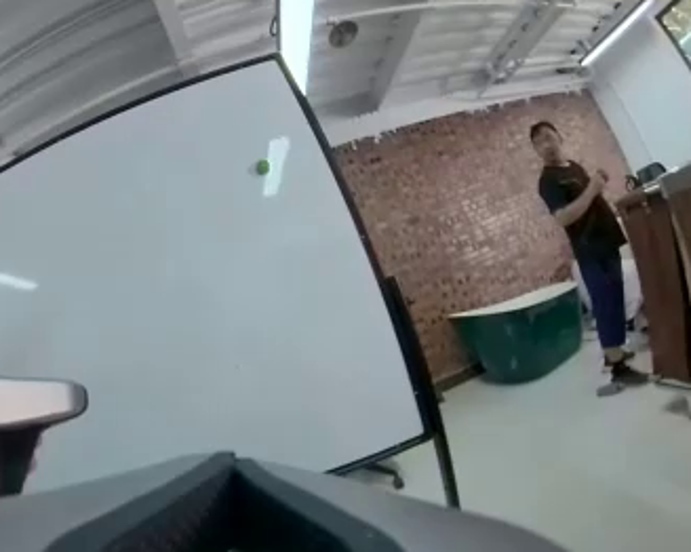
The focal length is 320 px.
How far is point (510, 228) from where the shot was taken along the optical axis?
3.322 meters

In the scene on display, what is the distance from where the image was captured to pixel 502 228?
129.76 inches

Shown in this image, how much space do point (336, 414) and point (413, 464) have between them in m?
1.782

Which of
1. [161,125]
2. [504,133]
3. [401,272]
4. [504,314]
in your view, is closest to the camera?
[161,125]

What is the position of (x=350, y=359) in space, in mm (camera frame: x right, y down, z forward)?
(14, 158, 617)

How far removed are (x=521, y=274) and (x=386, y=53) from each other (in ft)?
7.907

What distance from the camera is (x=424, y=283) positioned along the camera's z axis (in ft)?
9.958

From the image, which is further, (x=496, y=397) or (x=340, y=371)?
(x=496, y=397)

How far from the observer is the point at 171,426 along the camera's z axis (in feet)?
1.663

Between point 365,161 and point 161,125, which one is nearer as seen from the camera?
point 161,125

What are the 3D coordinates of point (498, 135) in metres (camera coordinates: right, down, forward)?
(1.717, -1.481, 3.443)

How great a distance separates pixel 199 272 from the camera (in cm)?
56.4

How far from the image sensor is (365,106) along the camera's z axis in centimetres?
315.0

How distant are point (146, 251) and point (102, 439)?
0.402 meters

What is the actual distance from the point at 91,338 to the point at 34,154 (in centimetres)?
49.0

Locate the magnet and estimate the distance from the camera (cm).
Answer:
(262, 169), 62.6 cm

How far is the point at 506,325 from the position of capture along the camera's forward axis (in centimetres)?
257.6

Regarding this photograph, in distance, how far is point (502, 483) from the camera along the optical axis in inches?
62.82
